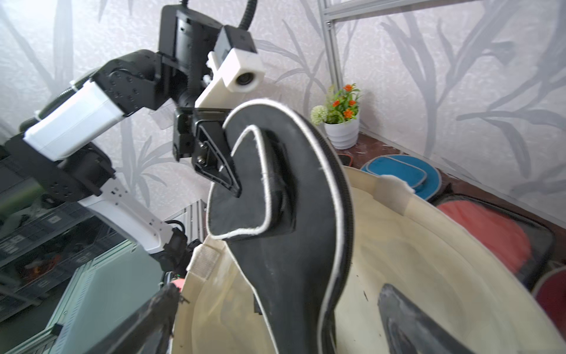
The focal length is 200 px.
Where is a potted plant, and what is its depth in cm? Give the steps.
Position in the image: (339, 112)
Edge pixels: (310, 115), (357, 116)
Size in the image = √((357 - 310)² + (116 - 115)²) = 47 px
Physical size ≈ 15.5 cm
Depth = focal length · physical size / size in the image = 200 · 15.5 / 47 = 66.0 cm
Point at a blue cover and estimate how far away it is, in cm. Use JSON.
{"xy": [380, 166], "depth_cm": 57.3}
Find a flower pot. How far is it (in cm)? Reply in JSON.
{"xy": [342, 132], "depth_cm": 69.4}
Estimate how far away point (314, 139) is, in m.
0.14
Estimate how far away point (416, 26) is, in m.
0.47
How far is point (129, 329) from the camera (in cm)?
6.7
